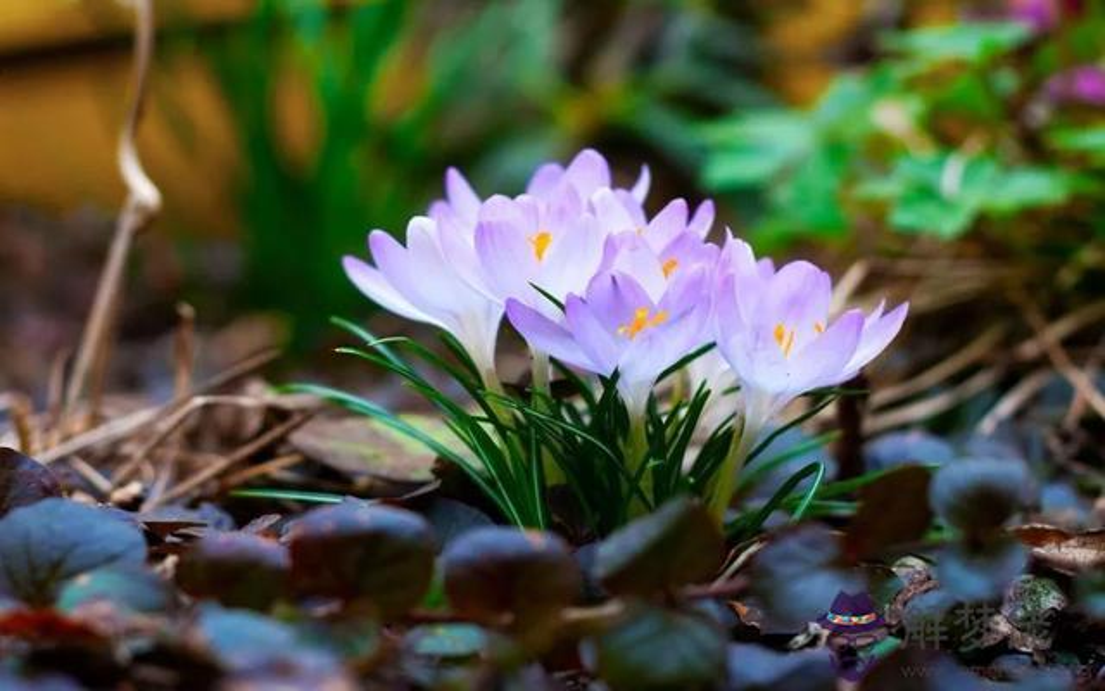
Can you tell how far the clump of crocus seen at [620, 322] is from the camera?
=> 0.463 m or so.
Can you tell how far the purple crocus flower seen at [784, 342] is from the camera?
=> 0.480 m or so.
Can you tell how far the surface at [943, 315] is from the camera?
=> 0.907 m or so.
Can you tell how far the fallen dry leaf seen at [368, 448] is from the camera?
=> 0.608 m or so.
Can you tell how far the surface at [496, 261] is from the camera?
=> 0.477 m or so.
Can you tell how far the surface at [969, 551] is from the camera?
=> 0.430 m or so.
